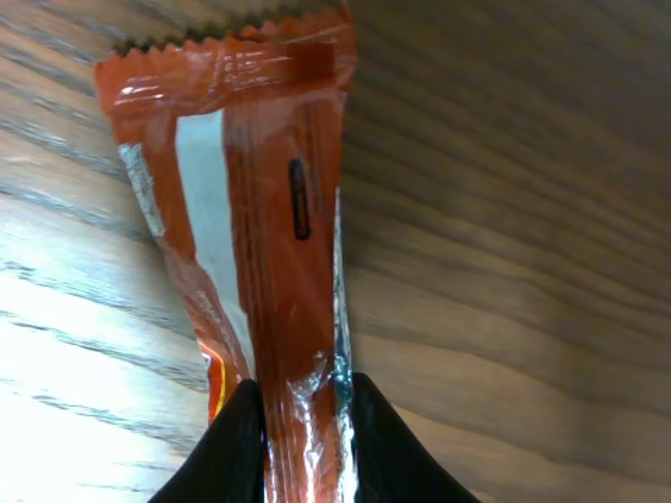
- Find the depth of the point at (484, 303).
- Maybe 13.8 cm.
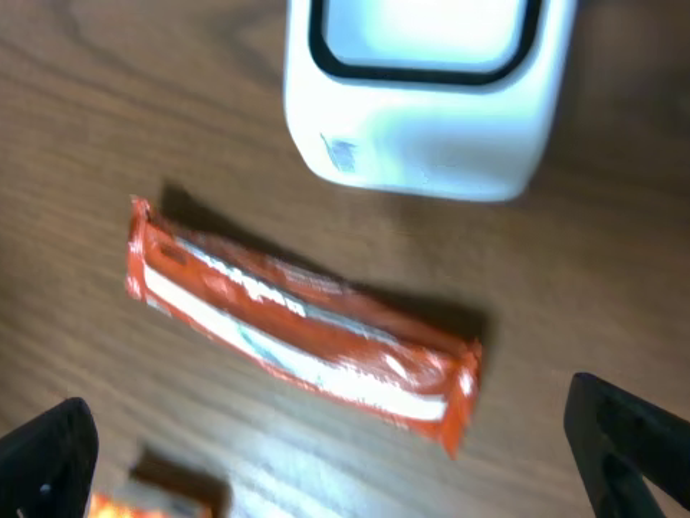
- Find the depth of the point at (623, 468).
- Maybe 8.4 cm.
